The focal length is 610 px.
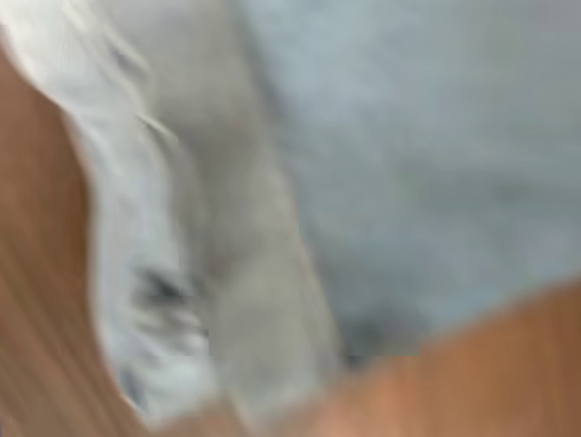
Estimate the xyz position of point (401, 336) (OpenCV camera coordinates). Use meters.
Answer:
(0.046, 0.049, 0.253)

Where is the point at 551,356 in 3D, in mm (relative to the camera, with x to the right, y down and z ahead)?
(122, 64, 282)

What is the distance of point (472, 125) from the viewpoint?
228 mm

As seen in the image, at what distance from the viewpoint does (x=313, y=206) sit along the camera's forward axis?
0.221 meters

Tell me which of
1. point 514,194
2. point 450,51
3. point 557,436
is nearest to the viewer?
point 450,51

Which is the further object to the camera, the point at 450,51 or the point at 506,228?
the point at 506,228

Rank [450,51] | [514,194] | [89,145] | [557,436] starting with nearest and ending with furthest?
[89,145] → [450,51] → [514,194] → [557,436]

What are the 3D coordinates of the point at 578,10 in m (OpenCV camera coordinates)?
(0.107, -0.077, 0.223)

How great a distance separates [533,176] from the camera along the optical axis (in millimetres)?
244

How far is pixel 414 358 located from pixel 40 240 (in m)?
0.156

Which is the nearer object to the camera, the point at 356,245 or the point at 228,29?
the point at 228,29

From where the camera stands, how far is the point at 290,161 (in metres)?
0.212

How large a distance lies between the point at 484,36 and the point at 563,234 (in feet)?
0.314

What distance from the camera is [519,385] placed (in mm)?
282

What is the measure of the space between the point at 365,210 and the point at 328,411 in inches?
3.51

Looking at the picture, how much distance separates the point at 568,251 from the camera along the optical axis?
0.862ft

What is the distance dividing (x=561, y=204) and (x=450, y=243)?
2.07 inches

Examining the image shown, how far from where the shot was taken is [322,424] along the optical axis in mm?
257

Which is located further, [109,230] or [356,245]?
[356,245]

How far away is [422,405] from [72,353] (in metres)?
0.149

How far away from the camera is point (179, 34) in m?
0.187

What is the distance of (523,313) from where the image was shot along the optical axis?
0.268 meters

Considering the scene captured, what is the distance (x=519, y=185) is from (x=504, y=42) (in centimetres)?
5.8
